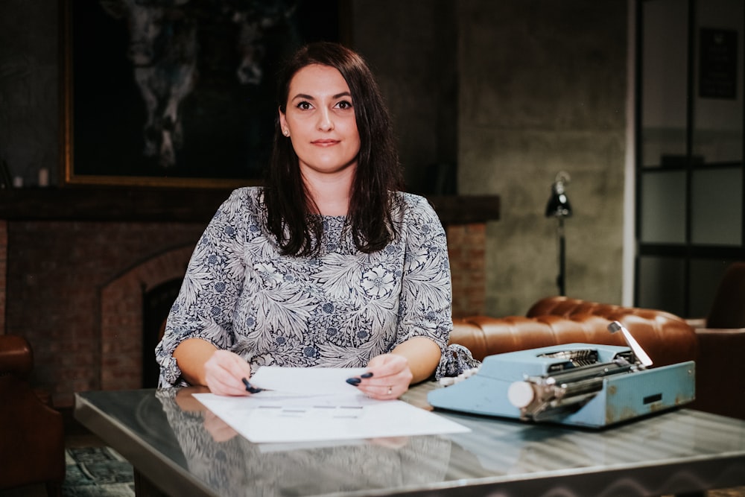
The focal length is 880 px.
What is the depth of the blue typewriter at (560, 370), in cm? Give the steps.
Edge pixels: (428, 400), (694, 361)
Actual size ≈ 39.9 cm
Apparent size = sqrt((694 - 428)^2 + (400 - 361)^2) = 269 px
Distance from the camera = focal length * actual size / apparent size = 880 * 39.9 / 269 = 130.5 cm
